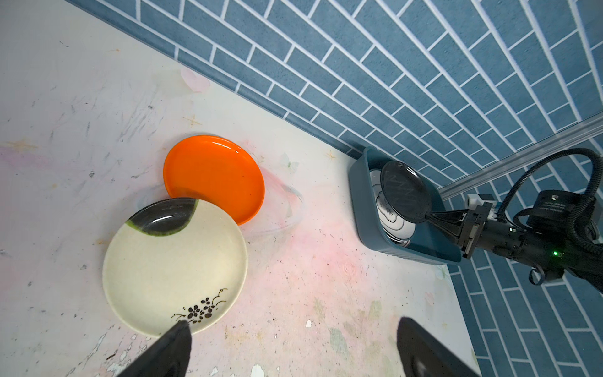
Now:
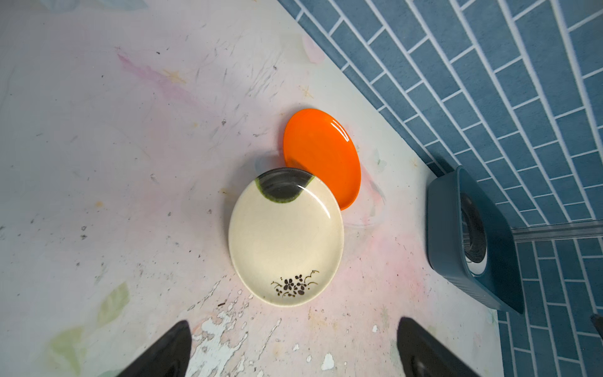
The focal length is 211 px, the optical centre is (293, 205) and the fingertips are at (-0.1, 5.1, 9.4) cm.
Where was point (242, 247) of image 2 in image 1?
[126, 292]
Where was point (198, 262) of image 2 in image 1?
[75, 322]
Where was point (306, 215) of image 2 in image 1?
[203, 238]
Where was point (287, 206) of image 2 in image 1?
[177, 235]
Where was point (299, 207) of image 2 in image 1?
[192, 232]
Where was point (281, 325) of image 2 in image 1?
[192, 354]
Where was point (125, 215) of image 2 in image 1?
out of view
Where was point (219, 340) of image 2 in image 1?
out of view
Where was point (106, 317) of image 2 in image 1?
out of view
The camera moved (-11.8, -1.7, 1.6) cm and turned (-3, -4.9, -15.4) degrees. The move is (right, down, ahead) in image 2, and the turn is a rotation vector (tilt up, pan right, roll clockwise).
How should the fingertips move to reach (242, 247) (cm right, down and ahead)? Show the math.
Match in image 1: (126, 292)
Lens distortion: small
Without the rotation = (126, 292) rotated by (3, 4.9, 15.4) degrees = (141, 233)
Parallax in x = 141 − 242 = -101 px
Pixels from centre = 141 − 293 = -152 px
Depth = (focal length × move right − pixels from centre × move ahead) ÷ parallax = (211 × (-11.8) − (-152) × 1.6) ÷ (-101) = (-2489.8 − (-243.2)) ÷ (-101) = -2246.6 ÷ (-101) = 22.2 cm
Right of the camera ≈ -5.4 cm
Down from the camera ≈ 4.1 cm
Offset = (right, down, depth) − fingertips = (-5.4, 4.1, 22.2) − (-0.1, 5.1, 9.4) = (-5.3, -1.0, 12.8) cm
Would the fingertips close on that exact spot? no
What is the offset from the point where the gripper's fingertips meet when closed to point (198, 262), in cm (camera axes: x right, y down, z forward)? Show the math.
Match in image 1: (75, 322)
Lens distortion: small
Without the rotation = (75, 322) rotated by (3, 4.9, 15.4) degrees = (94, 246)
Parallax in x = 94 − 198 = -104 px
Pixels from centre = 94 − 293 = -199 px
Depth = (focal length × move right − pixels from centre × move ahead) ÷ parallax = (211 × (-11.8) − (-199) × 1.6) ÷ (-104) = (-2489.8 − (-318.4)) ÷ (-104) = -2171.4 ÷ (-104) = 20.9 cm
Right of the camera ≈ -9.4 cm
Down from the camera ≈ 5.2 cm
Offset = (right, down, depth) − fingertips = (-9.4, 5.2, 20.9) − (-0.1, 5.1, 9.4) = (-9.3, 0.1, 11.5) cm
Would the fingertips close on that exact spot? no
